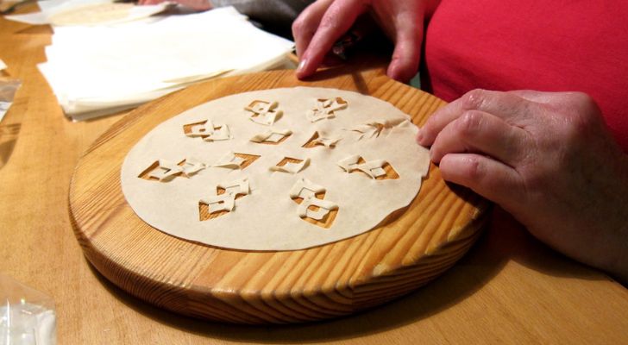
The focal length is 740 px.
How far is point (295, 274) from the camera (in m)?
0.410
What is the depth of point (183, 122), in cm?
55.8
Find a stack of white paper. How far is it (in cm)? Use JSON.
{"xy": [153, 59], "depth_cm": 70.0}
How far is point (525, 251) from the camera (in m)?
0.444
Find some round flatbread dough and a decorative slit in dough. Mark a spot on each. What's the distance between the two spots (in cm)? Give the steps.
Round flatbread dough: at (276, 170), depth: about 49.3 cm
Decorative slit in dough: at (172, 170), depth: about 49.3 cm
Offset in the image plane: about 7.0 cm
Depth offset = 49.3 - 49.3 = 0.0 cm
Total distance = sqrt(offset in the image plane^2 + depth offset^2) = sqrt(7.0^2 + 0.0^2) = 7.0 cm
